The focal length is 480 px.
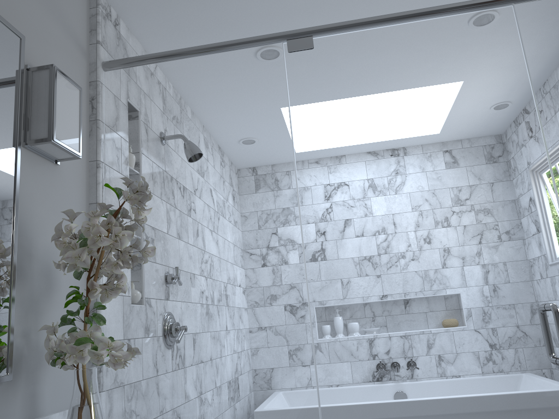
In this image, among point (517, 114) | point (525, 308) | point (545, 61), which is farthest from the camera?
point (517, 114)

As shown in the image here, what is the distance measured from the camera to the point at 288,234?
6.44m

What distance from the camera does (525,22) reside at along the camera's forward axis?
5567 millimetres

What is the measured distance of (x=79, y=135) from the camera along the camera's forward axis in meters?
1.57

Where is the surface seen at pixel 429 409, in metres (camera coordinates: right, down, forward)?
(1.31, 1.75, 4.22)

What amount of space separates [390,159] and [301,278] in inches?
81.3

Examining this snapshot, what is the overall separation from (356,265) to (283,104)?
7.50ft

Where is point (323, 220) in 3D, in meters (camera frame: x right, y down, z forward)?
(0.58, 0.15, 6.41)

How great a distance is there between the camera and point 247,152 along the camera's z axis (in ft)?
22.6

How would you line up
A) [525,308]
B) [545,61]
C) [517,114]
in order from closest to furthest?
[525,308] → [545,61] → [517,114]

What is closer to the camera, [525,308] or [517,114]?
[525,308]

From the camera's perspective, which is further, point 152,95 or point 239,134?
point 239,134

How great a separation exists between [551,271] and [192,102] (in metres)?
4.76

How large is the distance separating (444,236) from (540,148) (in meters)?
1.51

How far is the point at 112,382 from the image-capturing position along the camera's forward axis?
4135mm

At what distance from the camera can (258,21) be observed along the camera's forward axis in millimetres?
2240

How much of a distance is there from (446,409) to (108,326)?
3092 millimetres

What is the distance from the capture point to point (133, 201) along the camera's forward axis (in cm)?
124

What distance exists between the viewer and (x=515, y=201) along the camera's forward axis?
5.97m

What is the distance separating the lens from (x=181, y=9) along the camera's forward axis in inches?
83.0

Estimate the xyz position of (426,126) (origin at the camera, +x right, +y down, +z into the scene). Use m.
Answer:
(1.99, -1.13, 6.56)

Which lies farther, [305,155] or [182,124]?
[305,155]

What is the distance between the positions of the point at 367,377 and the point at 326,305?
947 mm
